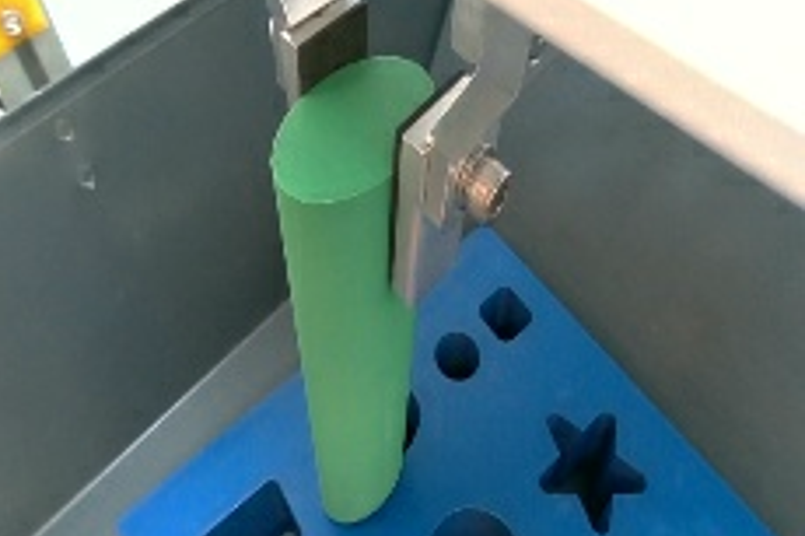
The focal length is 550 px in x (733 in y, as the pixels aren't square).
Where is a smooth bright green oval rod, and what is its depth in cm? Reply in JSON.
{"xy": [334, 152], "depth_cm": 12.1}
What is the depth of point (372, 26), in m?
0.335
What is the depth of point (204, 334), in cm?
33.6
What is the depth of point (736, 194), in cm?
26.7
